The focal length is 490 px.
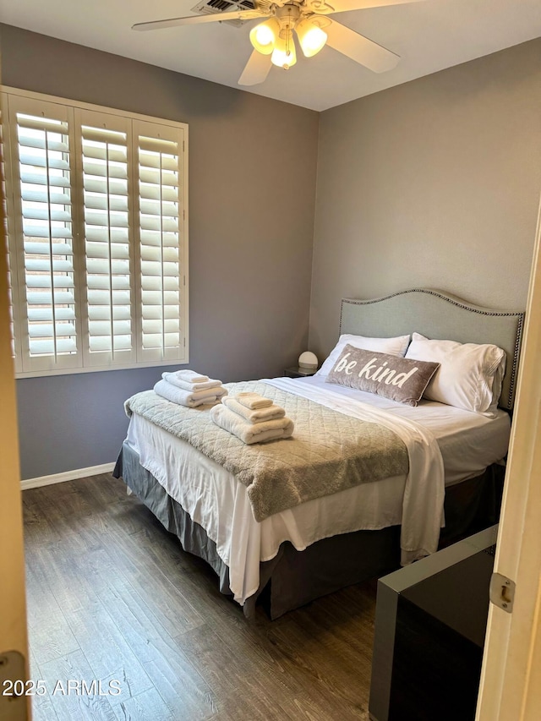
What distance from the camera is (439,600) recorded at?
1.53 m

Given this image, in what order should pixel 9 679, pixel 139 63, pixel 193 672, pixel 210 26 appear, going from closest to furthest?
pixel 9 679 < pixel 193 672 < pixel 210 26 < pixel 139 63

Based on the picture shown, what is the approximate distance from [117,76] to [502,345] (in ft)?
10.1

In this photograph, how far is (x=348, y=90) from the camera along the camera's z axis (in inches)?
149

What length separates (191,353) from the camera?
12.8ft

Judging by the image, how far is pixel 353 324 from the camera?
4.05 metres

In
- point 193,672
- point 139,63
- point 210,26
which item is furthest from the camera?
point 139,63

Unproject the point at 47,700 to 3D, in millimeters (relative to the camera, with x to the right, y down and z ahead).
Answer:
(-788, 1202, 1723)

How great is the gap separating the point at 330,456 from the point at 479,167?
2.26 meters

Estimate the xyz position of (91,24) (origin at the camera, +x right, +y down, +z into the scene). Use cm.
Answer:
(-104, -195, 283)

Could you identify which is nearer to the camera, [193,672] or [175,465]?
[193,672]

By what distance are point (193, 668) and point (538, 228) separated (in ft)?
6.26

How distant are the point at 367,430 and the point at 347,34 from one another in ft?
6.05

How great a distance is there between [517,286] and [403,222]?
104cm

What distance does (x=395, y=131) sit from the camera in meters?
3.68

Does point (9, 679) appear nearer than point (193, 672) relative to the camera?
Yes

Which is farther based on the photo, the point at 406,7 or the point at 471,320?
the point at 471,320

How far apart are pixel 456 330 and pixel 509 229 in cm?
70

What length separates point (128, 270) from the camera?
343 cm

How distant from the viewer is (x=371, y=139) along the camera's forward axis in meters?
3.87

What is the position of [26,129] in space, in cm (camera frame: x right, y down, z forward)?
(-149, -141, 297)

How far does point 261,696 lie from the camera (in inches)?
68.9

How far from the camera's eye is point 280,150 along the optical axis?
13.5 ft
